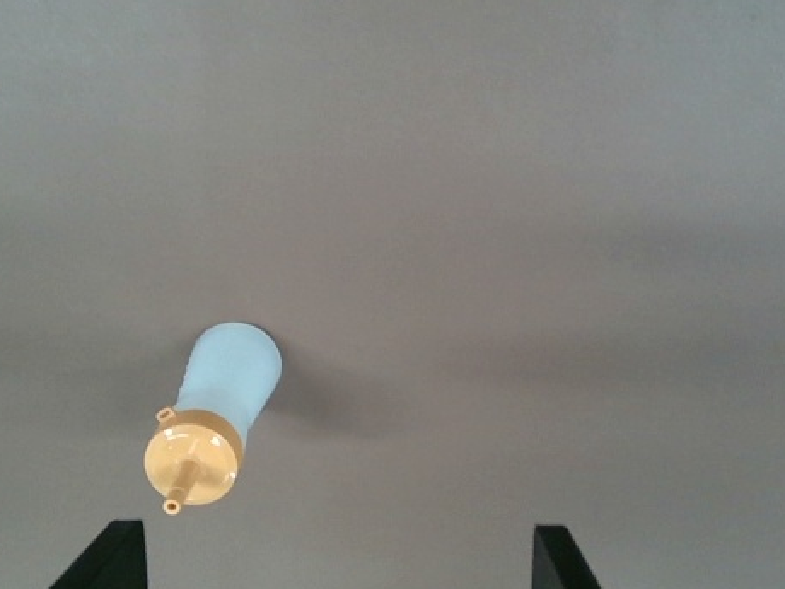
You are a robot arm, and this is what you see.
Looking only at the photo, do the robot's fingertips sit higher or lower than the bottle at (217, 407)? lower
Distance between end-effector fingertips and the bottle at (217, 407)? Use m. 0.250 m
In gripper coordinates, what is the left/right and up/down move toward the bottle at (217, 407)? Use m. left by 0.089 m, down by 0.032 m
